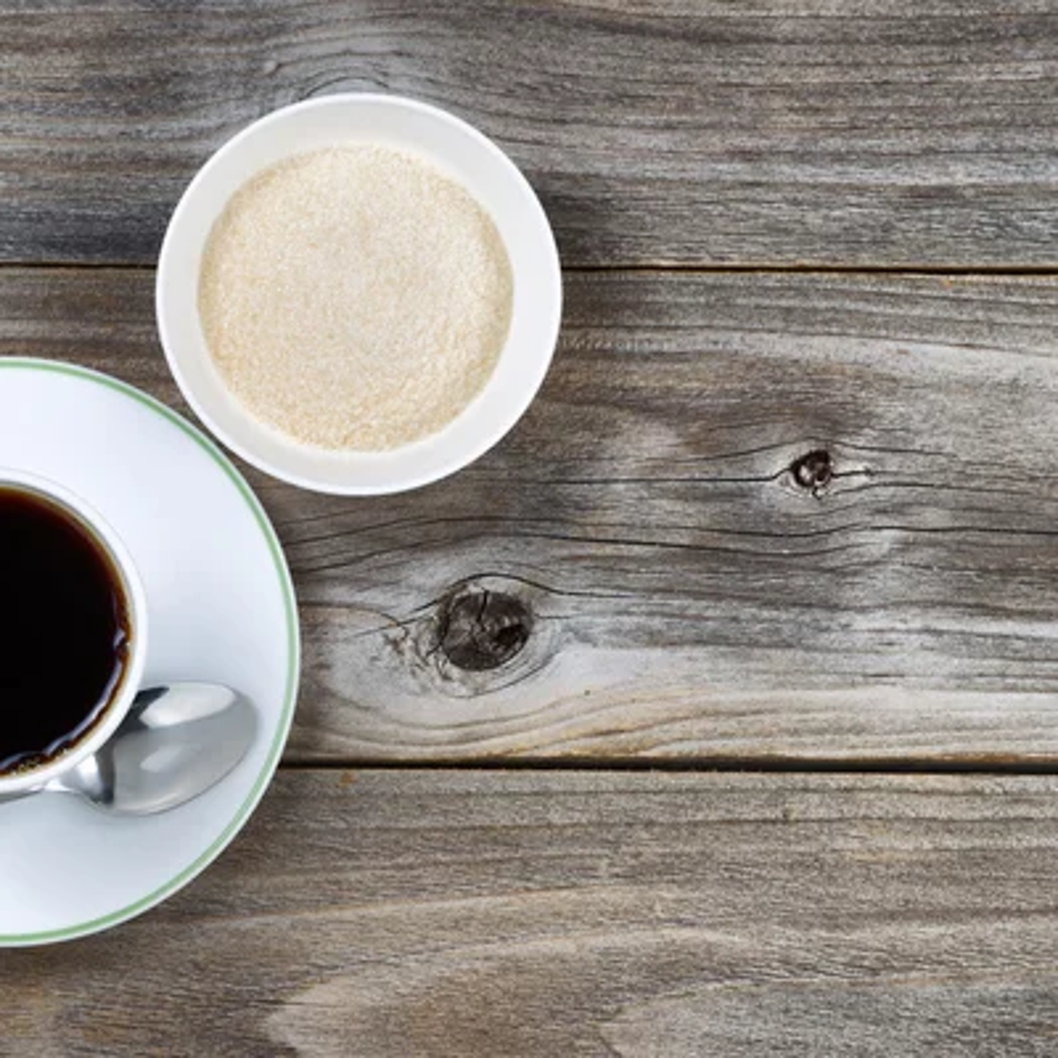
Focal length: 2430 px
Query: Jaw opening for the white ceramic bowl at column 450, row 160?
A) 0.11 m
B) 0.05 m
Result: A
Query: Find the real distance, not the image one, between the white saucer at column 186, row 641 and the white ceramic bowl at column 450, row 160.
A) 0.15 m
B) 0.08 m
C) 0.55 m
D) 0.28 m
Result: A
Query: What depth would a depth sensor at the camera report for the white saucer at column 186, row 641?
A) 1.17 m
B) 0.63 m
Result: B
